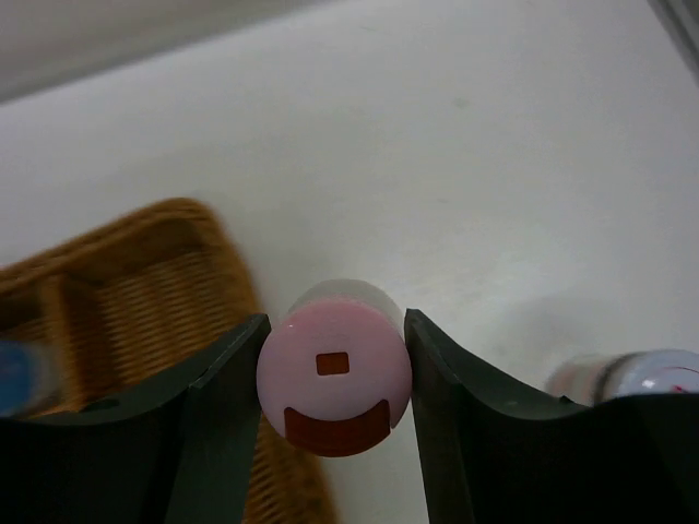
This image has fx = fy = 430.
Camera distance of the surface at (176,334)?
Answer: approximately 31.9 centimetres
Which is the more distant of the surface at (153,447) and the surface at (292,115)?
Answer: the surface at (292,115)
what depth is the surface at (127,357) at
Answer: approximately 31.6 centimetres
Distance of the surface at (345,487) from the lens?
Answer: approximately 29.1 centimetres
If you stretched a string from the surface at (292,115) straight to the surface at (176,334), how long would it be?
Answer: approximately 20.5 centimetres
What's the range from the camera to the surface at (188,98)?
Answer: approximately 38.4 centimetres
